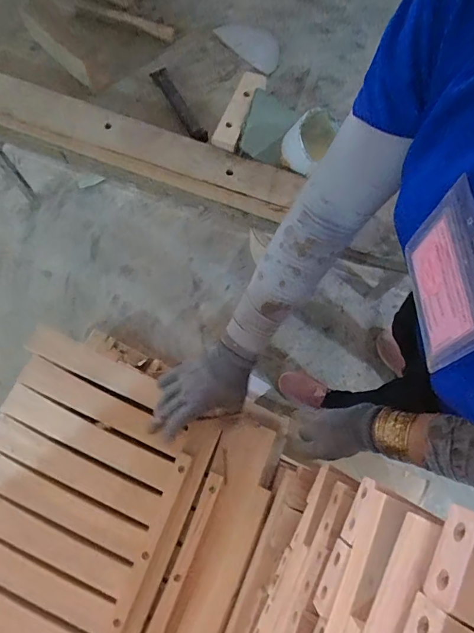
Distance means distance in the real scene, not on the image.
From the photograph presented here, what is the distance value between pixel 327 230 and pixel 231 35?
0.454 meters

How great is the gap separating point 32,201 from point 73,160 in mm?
983

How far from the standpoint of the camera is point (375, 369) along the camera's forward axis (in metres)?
1.319

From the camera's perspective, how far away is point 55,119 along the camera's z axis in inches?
21.07

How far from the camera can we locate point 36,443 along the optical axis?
59.0 centimetres

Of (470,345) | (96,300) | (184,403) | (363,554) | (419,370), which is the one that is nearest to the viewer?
(470,345)

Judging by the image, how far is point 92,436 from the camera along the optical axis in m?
0.595

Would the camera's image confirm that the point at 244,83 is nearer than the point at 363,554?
No

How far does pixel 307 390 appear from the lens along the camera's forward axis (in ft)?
4.119

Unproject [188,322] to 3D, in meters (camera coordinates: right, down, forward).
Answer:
(-0.156, 0.020, 1.302)

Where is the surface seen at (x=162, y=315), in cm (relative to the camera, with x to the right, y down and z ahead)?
(-24.0, -0.3, 131.5)

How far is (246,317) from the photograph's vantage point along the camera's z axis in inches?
19.00

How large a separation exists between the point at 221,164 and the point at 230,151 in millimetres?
24

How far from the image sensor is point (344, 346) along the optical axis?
1.337m

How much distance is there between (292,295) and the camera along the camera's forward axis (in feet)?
1.544

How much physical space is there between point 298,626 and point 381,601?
0.124 meters

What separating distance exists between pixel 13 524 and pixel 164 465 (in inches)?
8.55

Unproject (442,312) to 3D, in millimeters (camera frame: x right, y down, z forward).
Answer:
(133, -3, 262)

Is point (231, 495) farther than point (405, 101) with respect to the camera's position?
Yes

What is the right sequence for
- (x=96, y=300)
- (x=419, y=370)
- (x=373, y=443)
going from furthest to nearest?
(x=96, y=300) > (x=419, y=370) > (x=373, y=443)

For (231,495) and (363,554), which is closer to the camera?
(363,554)

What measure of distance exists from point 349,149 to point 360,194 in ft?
0.140

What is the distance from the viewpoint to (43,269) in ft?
4.508
